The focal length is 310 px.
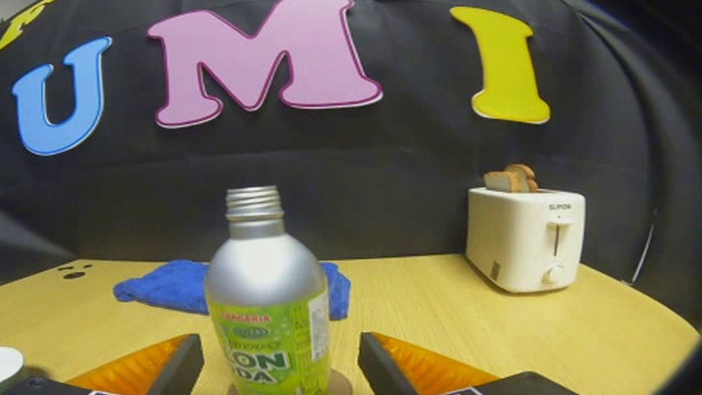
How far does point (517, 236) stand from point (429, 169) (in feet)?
0.685

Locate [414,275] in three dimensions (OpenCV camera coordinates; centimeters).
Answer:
(10.9, 14.1, 47.7)

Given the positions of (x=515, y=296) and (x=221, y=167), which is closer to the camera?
(x=515, y=296)

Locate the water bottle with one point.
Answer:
(268,326)

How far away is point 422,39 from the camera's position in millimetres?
463

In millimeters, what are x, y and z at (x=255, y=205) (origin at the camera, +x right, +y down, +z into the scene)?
(-51, 4, 158)

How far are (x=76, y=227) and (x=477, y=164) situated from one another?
32.57 inches

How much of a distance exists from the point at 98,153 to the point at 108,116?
9.0 centimetres

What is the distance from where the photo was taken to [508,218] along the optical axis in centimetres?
38.6

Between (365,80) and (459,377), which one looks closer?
(459,377)

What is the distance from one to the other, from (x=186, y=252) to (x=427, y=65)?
599mm

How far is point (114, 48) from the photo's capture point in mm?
388

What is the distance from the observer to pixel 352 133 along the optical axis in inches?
19.45

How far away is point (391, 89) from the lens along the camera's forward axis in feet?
1.579

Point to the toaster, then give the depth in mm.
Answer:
(526, 239), 372 mm

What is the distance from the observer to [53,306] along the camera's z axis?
0.957ft

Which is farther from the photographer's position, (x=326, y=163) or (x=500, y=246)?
(x=326, y=163)

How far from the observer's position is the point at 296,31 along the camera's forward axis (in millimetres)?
434

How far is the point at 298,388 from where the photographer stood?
157 millimetres

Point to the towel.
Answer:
(172, 283)
